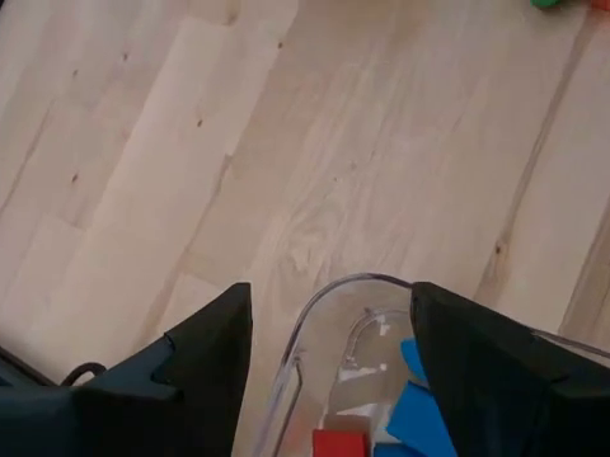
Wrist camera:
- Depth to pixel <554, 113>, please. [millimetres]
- 261mm
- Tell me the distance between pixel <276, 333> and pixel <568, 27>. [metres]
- 0.273m
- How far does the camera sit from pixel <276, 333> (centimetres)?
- 27.2cm
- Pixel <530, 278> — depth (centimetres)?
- 24.7cm
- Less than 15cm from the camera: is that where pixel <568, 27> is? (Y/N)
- N
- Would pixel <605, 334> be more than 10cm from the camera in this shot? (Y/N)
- Y
